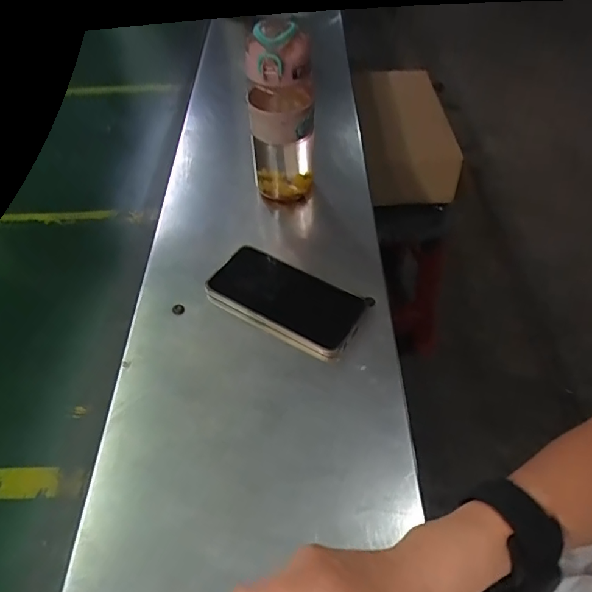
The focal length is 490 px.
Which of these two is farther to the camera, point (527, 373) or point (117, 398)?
point (527, 373)

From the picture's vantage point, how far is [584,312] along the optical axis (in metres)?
1.283

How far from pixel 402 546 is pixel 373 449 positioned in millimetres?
117

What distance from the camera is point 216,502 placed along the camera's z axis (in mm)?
377

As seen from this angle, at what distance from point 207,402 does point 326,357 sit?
119 millimetres

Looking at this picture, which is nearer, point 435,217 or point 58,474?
point 58,474

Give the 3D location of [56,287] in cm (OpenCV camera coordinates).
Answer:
(-30.1, -1.0, 61.1)

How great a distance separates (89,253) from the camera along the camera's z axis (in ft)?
2.041

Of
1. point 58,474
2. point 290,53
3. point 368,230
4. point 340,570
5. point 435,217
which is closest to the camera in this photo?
point 340,570

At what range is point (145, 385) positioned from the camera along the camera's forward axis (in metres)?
0.447

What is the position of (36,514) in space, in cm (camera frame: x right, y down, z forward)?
(-21.3, 18.0, 40.0)

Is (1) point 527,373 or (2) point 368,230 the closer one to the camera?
(2) point 368,230

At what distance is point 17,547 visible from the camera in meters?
0.385

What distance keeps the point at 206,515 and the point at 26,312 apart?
374 mm

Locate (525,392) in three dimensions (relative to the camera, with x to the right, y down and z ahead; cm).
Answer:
(56.3, 23.6, 119.1)

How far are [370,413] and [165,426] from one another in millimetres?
178

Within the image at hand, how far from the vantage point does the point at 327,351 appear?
46.3 centimetres

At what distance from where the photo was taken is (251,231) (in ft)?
1.912

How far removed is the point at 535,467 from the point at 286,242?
363 millimetres

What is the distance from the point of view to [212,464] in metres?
0.398

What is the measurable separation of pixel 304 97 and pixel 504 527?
1.452 feet

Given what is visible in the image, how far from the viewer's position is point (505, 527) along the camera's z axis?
0.279m

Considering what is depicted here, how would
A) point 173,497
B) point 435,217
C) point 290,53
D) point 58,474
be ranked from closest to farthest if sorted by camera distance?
1. point 173,497
2. point 58,474
3. point 290,53
4. point 435,217
